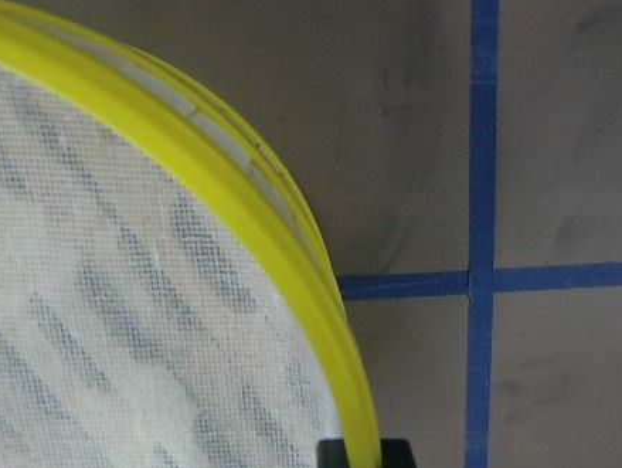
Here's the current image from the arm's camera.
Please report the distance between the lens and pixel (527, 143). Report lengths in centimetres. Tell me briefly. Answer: The range from the camera to pixel (527, 143) is 24.4 cm.
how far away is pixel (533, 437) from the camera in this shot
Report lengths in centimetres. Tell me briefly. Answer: Pixel (533, 437) appears at a camera distance of 27.6 cm.
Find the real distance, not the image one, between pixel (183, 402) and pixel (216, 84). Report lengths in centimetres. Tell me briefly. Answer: Going straight from pixel (183, 402) to pixel (216, 84) covers 12.0 cm.
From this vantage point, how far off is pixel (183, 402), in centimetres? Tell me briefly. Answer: Pixel (183, 402) has a depth from the camera of 16.6 cm.
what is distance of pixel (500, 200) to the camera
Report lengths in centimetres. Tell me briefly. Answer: The estimated depth of pixel (500, 200) from the camera is 24.9 cm.
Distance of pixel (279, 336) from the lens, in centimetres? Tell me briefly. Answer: Seen from the camera, pixel (279, 336) lies at a depth of 15.7 cm.
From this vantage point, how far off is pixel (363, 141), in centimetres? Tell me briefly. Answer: The range from the camera to pixel (363, 141) is 24.3 cm.
